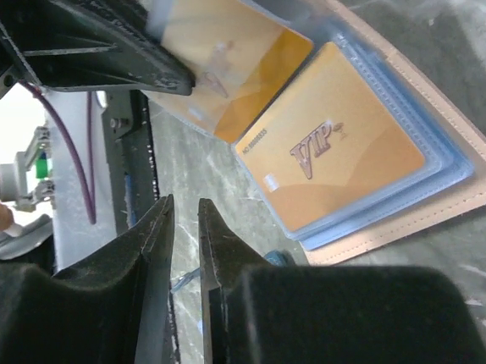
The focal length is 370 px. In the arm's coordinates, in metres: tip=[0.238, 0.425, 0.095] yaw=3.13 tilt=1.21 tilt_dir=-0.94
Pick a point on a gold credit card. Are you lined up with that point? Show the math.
Gold credit card: at (325, 148)
Spot straight below the gripper: (289, 195)
Gap right in the image ≈ 0.028 m
Gap up in the image ≈ 0.023 m
Image right, in the arm's axes = (cos(yaw), sin(yaw)) = (cos(3.13), sin(3.13)) = (-1.000, 0.012)
Image up, in the arm's axes = (-sin(yaw), cos(yaw)) = (-0.012, -1.000)
Move = gap right · image right + gap up · image up = 0.028 · (-1.000, 0.012) + 0.023 · (-0.012, -1.000) = (-0.028, -0.023) m
Target = tip + move = (0.238, 0.425) + (-0.028, -0.023) = (0.210, 0.402) m
Length of the move = √((-0.028)² + (-0.023)²) = 0.036 m
Lined up (within 0.02 m)? 0.036 ≥ 0.02, so no
